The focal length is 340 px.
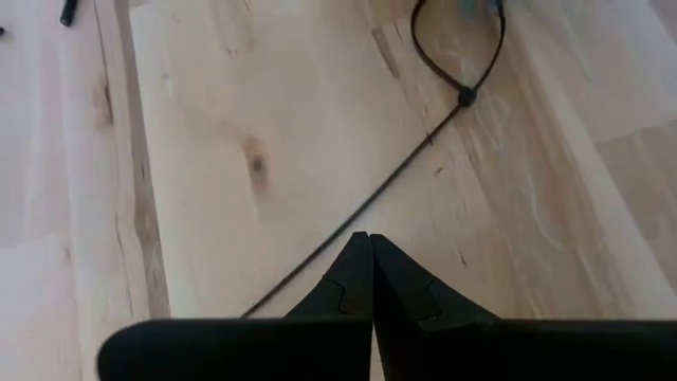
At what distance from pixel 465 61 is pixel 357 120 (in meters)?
0.05

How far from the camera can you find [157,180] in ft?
0.52

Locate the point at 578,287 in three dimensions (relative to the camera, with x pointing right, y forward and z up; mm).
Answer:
(83, 119, -33)

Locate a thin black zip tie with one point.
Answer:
[423,143]

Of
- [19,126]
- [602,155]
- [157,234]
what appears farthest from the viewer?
[19,126]

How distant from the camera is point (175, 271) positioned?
145 mm

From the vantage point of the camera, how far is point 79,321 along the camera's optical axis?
0.15 metres

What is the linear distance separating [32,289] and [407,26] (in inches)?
8.22

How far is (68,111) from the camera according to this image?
0.18 m

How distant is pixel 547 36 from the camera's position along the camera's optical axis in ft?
0.47

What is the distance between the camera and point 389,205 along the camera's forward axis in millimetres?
137

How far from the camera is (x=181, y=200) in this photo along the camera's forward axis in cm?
15.3

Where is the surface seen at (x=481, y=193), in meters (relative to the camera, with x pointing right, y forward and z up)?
(0.054, 0.132, 0.000)

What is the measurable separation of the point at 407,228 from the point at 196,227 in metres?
0.09

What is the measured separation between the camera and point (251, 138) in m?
0.15

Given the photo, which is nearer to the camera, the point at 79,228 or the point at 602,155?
the point at 602,155

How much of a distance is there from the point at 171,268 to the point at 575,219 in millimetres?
161

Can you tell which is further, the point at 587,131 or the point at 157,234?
the point at 157,234
